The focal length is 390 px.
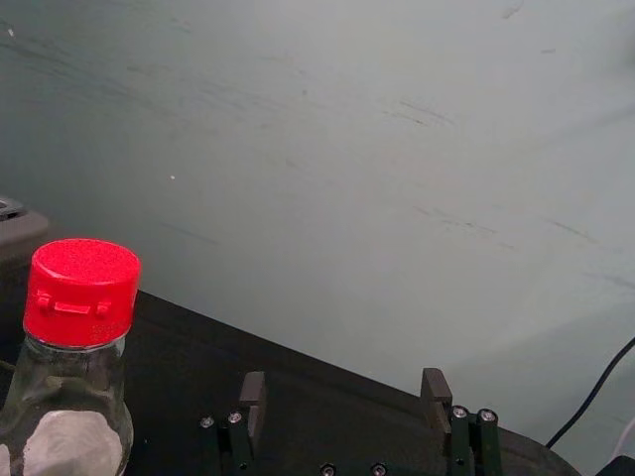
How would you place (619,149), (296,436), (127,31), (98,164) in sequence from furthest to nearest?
(98,164) > (127,31) > (619,149) > (296,436)

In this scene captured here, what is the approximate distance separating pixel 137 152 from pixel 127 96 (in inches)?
3.58

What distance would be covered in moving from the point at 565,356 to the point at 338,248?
43.6 centimetres

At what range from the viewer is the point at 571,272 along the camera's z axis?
0.629 meters

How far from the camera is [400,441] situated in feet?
1.102

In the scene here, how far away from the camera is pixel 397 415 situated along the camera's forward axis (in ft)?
1.197

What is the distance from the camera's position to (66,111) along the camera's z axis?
26.16 inches

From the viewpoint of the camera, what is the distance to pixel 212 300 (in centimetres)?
73.3

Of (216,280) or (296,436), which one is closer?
(296,436)

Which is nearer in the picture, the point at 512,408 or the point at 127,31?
the point at 127,31

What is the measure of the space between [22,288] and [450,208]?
572 mm

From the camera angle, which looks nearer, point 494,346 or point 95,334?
point 95,334

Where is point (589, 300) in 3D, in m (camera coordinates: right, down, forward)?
(0.450, 0.102, 0.638)

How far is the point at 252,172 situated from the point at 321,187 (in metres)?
0.119

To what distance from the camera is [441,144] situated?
601mm

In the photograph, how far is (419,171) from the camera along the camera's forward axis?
61.7cm

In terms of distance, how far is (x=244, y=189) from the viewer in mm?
664

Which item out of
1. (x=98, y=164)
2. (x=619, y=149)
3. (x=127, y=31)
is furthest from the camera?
(x=98, y=164)

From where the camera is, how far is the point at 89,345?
0.120 meters

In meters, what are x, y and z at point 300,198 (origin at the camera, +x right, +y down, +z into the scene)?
(-0.028, -0.067, 0.657)

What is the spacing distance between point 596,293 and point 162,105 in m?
0.777

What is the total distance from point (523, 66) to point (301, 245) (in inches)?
16.98

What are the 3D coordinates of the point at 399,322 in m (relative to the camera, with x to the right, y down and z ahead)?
(0.147, 0.150, 0.697)
